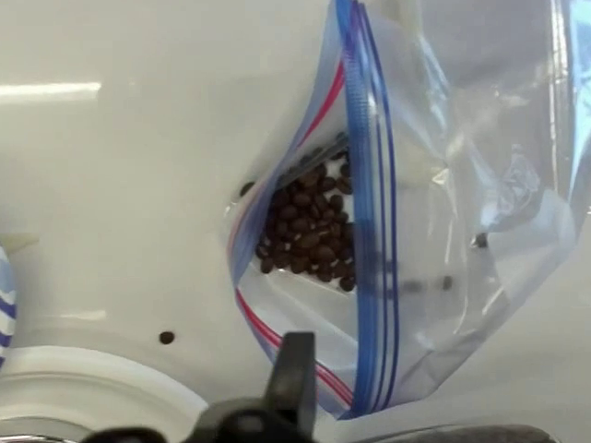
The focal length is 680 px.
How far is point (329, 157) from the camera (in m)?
0.354
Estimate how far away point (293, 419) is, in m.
0.126
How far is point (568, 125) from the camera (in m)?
0.282
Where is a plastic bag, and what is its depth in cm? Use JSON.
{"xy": [471, 82], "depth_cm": 35.9}
